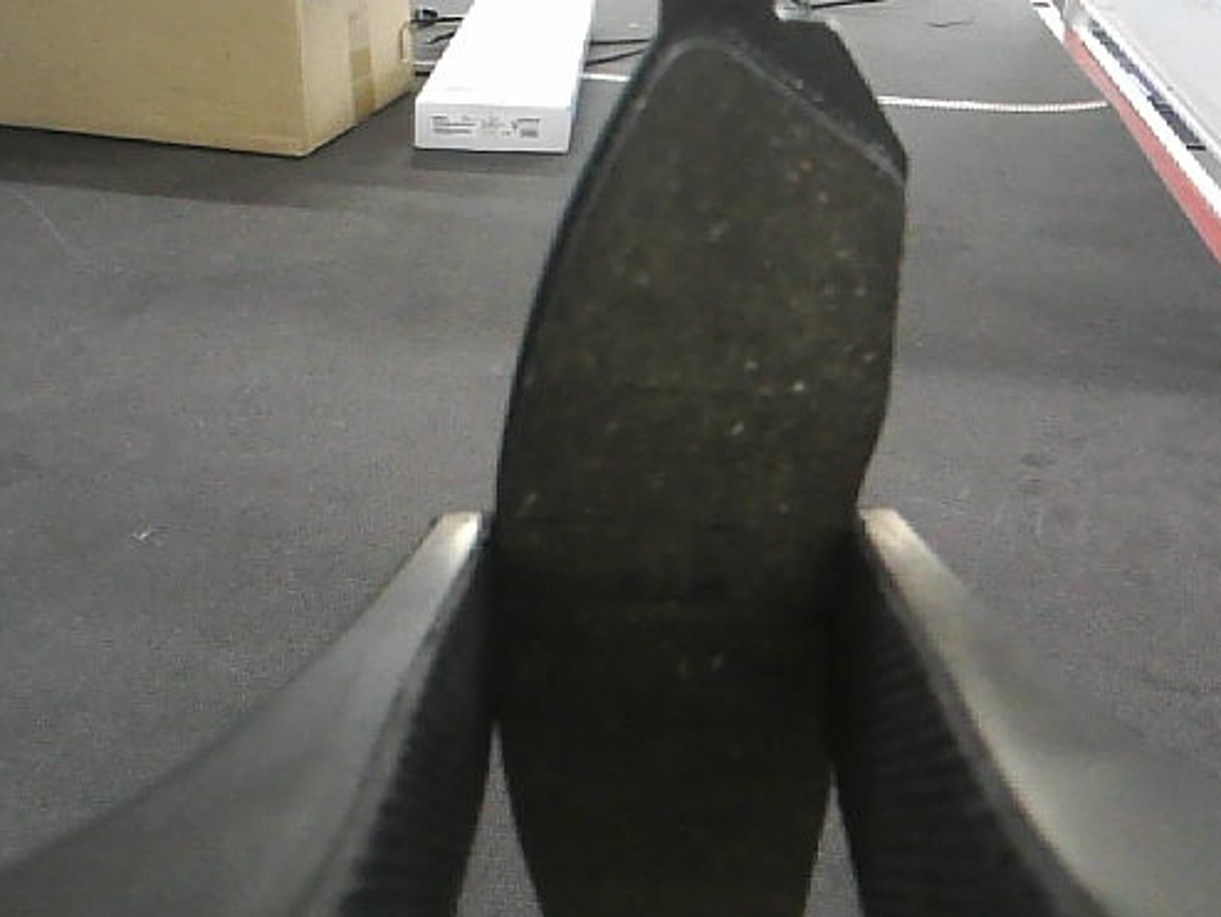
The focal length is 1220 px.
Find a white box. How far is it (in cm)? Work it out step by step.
Pixel: (502, 87)
Opposite edges: (439, 63), (583, 68)
Span in the image = √((583 − 439)² + (68 − 63)²) = 144 px
Real span ≈ 14.2 cm
Depth = focal length × real span ÷ span in the image = 1220 × 14.2 ÷ 144 = 120.3 cm
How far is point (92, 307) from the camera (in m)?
0.80
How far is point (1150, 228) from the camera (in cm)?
100.0
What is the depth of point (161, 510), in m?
0.60
